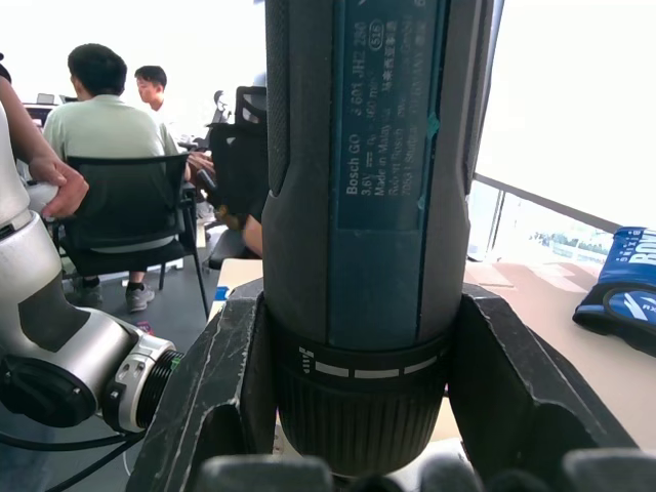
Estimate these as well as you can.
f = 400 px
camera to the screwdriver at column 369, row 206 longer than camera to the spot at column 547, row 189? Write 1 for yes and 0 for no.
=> 0
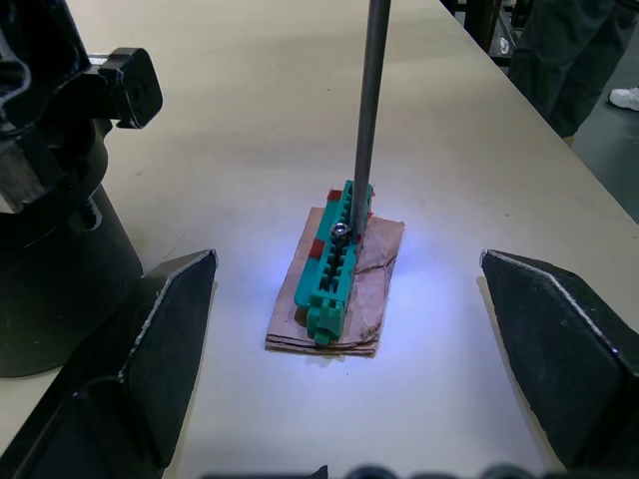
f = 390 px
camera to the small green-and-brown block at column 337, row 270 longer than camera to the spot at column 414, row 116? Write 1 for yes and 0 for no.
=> 0
